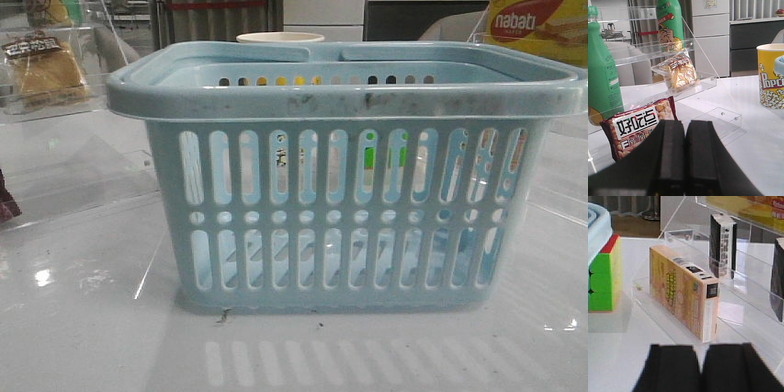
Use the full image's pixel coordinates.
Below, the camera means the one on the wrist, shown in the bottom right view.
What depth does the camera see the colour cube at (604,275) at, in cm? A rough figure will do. approx. 56 cm
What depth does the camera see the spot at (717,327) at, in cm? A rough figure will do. approx. 51 cm
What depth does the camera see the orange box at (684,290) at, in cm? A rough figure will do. approx. 52 cm
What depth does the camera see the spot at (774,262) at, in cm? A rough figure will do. approx. 42 cm
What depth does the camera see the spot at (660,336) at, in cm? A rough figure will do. approx. 53 cm
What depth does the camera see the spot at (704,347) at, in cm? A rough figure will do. approx. 50 cm
